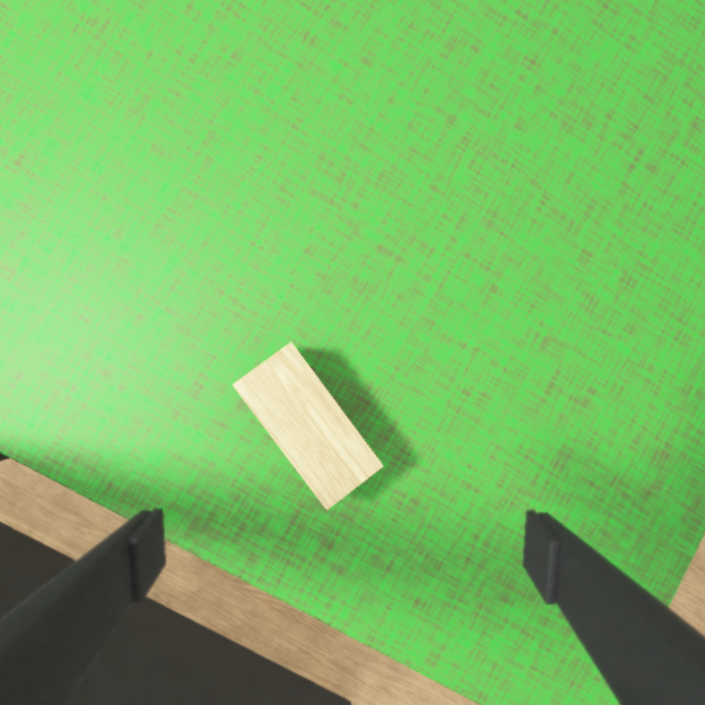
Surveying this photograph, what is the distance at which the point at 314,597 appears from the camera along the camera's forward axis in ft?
1.595

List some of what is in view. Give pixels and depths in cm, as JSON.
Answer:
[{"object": "block", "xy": [307, 425], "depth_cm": 41.6}]

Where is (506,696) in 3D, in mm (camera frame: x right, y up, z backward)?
(152, -339, -506)

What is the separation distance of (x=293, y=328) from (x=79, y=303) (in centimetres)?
19.6

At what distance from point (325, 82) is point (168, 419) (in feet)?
1.168

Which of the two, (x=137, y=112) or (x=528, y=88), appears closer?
(x=137, y=112)

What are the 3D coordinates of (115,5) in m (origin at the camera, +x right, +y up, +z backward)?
(-0.221, 0.322, -0.487)

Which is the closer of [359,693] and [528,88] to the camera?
[528,88]

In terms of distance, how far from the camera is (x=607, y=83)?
548mm

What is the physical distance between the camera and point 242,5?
0.502 meters

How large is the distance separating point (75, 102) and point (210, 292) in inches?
8.31

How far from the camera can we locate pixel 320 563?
48.8 cm

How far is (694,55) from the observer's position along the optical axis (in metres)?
0.563

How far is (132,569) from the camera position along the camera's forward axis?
0.355 feet

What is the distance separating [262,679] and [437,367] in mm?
833

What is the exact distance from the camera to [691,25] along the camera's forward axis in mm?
564

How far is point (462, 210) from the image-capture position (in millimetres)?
522
